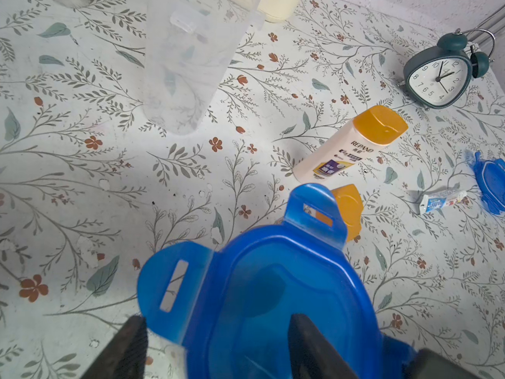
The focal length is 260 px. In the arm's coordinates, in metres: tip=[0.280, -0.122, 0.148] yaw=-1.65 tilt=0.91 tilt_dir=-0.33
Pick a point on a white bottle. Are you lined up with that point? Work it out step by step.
White bottle: at (371, 131)
Going straight down, the gripper lands at: (224, 328)
Error right in the picture ≈ 0.144 m
Error up in the picture ≈ 0.134 m
Picture right, in the arm's axes = (cos(yaw), sin(yaw)) = (cos(-1.65), sin(-1.65)) = (-0.079, -0.997)
Picture up, in the arm's axes = (-sin(yaw), cos(yaw)) = (0.997, -0.079)
Move = error right · picture right + error up · picture up = 0.144 · (-0.079, -0.997) + 0.134 · (0.997, -0.079) = (0.122, -0.154) m
Target = tip + move = (0.280, -0.122) + (0.122, -0.154) = (0.402, -0.276) m
Length of the move = √(0.122² + (-0.154)²) = 0.196 m
Lined up (within 0.02 m)? 0.196 ≥ 0.02, so no
